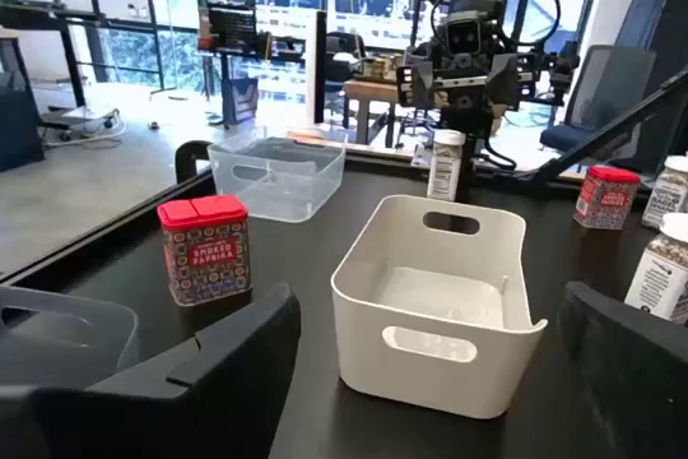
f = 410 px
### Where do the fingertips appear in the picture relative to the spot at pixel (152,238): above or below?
below

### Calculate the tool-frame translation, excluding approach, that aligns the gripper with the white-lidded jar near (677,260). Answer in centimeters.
right: 24.5 cm, down: 9.2 cm

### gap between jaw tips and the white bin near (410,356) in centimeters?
18.9 cm

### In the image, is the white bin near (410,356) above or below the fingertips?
below

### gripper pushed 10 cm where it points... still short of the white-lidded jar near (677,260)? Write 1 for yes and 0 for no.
1

